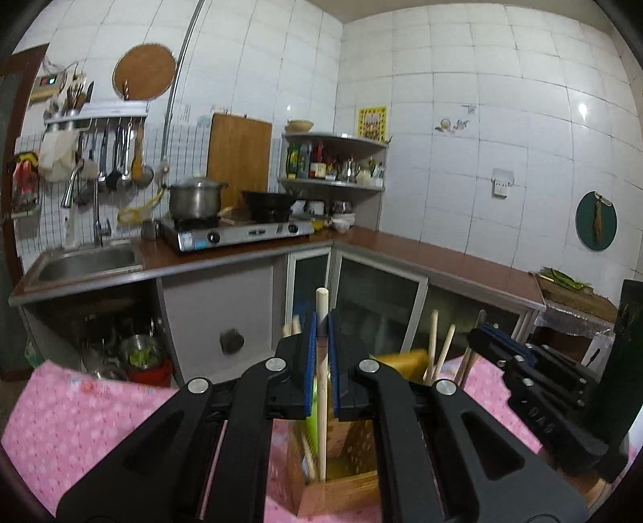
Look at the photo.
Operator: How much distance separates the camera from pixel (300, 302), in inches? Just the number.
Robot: 51.4
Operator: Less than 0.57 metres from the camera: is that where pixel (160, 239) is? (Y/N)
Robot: N
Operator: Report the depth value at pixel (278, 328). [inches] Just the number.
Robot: 49.6
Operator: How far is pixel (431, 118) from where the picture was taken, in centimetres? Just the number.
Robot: 137.4
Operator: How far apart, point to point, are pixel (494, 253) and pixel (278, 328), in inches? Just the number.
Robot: 53.3
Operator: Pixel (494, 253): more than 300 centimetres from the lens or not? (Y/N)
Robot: N
